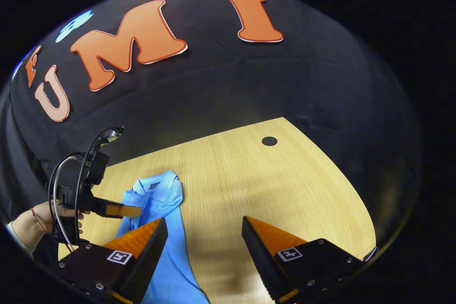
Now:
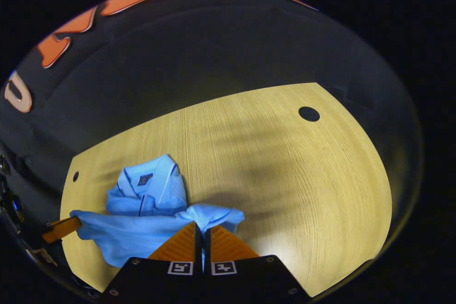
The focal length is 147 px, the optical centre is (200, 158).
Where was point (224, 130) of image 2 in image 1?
[209, 156]
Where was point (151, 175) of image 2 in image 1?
[158, 183]
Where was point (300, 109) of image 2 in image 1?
[263, 138]
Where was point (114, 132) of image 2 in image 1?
[131, 156]
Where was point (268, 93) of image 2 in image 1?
[243, 130]
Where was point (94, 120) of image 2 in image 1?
[118, 144]
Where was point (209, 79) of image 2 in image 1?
[201, 122]
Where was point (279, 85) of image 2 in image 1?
[252, 124]
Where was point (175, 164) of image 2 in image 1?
[176, 175]
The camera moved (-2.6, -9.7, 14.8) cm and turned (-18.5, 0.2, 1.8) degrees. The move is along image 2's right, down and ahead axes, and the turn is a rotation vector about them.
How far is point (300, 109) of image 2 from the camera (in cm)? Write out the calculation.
Same point in image 1: (263, 138)
Lens distortion: too large to triangulate
Depth: about 27.7 cm
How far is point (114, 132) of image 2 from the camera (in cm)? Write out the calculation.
Same point in image 1: (131, 156)
Lens distortion: too large to triangulate
Depth: about 44.6 cm
